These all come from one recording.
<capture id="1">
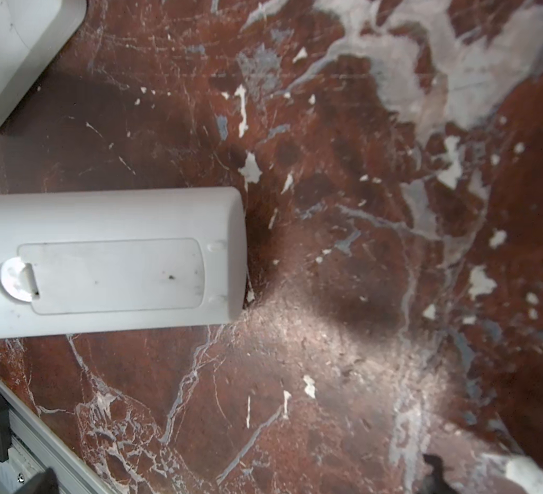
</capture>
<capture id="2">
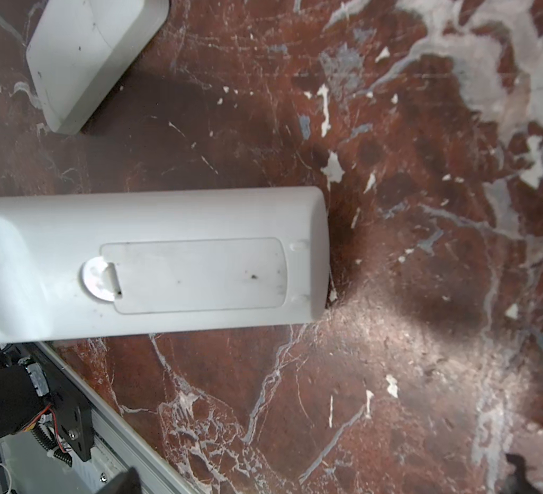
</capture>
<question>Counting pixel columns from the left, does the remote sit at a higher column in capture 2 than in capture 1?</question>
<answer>yes</answer>
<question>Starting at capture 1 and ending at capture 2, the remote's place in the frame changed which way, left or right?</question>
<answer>right</answer>
